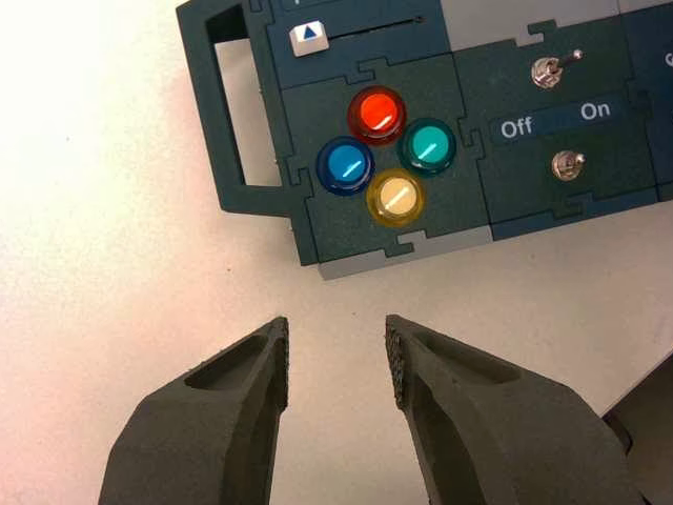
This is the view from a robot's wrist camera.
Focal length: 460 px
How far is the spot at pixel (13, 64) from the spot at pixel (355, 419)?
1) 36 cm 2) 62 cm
1
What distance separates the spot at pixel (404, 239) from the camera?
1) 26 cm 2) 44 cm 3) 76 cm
1
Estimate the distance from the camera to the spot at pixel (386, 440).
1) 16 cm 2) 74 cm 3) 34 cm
3
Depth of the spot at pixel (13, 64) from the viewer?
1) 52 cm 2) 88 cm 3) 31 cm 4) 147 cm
3
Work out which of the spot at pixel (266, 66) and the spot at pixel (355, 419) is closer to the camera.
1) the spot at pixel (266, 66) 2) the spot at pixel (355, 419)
1
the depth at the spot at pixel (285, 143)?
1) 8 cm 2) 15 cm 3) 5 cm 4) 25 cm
4
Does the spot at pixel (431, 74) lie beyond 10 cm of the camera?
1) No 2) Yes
2
